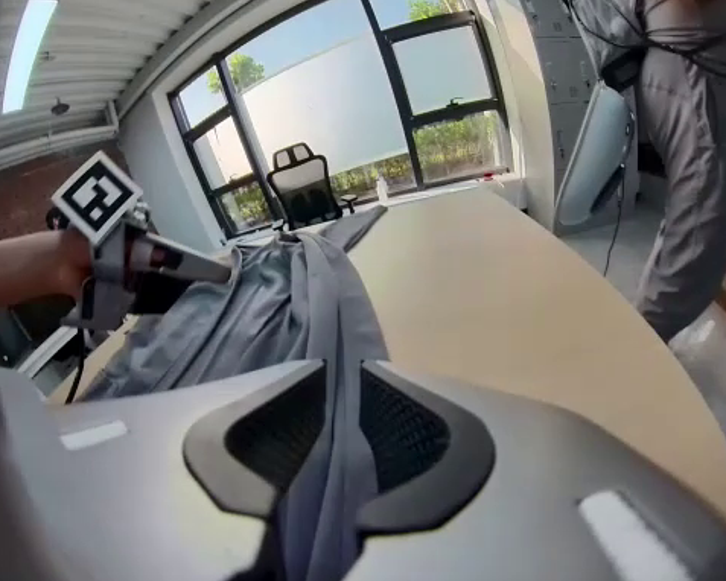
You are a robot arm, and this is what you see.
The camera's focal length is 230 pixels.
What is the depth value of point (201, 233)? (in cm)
236.8

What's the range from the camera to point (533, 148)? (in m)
1.241

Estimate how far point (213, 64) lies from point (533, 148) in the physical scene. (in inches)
122.9

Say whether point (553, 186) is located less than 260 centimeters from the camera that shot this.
yes

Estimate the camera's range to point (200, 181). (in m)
2.187

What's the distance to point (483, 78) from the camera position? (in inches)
52.1

